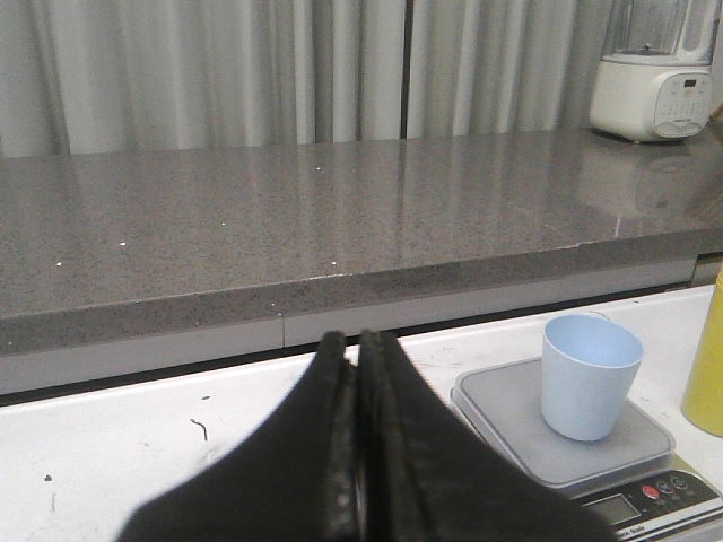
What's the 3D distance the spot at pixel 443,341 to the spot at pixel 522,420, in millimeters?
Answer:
190 mm.
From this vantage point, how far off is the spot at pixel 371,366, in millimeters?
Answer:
107 mm.
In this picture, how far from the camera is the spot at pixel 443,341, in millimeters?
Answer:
661 mm.
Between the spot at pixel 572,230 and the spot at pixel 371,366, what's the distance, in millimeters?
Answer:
687 mm.
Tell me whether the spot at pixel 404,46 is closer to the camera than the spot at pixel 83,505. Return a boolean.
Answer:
False
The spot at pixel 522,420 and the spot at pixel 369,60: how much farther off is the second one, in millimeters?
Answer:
716 mm.
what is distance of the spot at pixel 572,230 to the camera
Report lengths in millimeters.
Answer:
735 mm.
